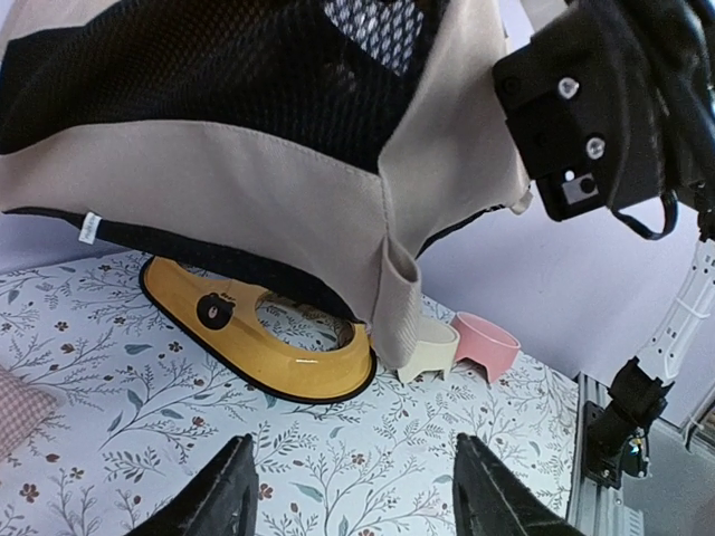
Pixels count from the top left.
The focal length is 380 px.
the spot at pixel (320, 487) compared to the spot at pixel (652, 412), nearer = The spot at pixel (320, 487).
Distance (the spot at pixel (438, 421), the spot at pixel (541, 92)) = 16.0 in.
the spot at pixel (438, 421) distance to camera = 17.0 in.
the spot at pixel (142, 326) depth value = 15.9 in.
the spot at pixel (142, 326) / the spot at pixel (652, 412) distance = 26.3 in.
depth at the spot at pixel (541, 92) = 4.5 in.
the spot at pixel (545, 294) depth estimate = 26.5 in.
